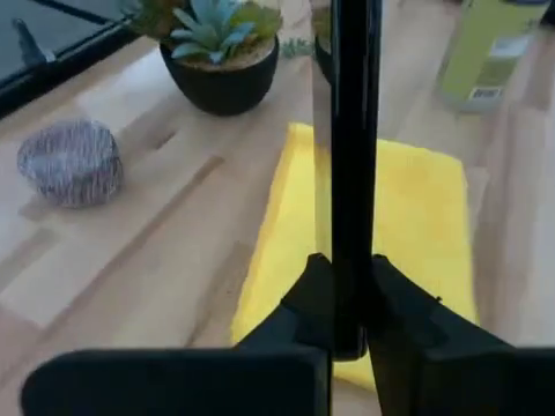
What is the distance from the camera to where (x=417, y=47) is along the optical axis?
0.44m

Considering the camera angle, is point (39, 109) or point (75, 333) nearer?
point (75, 333)

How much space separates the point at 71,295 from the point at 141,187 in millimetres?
97

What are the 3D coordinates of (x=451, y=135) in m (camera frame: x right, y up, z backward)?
(0.168, 0.070, -0.345)

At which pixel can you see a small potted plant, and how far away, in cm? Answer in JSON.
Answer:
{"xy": [219, 49], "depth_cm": 29.5}

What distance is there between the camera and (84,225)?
30.0 cm

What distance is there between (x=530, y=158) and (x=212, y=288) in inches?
11.90

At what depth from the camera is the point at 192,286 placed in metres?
0.26

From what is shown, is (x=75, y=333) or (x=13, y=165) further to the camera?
(x=13, y=165)

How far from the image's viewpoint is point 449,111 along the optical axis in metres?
0.37

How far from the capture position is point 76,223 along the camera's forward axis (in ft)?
0.99

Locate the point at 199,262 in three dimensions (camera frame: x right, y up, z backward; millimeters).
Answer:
(-55, -39, -275)

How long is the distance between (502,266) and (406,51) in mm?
295

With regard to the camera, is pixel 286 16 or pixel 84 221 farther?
pixel 286 16

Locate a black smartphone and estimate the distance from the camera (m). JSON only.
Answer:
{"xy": [350, 150], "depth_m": 0.086}

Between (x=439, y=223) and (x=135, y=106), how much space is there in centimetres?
30.5

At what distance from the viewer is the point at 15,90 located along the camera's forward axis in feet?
1.28

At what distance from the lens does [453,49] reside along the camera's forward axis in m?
0.34

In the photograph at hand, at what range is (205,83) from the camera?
31.2 cm
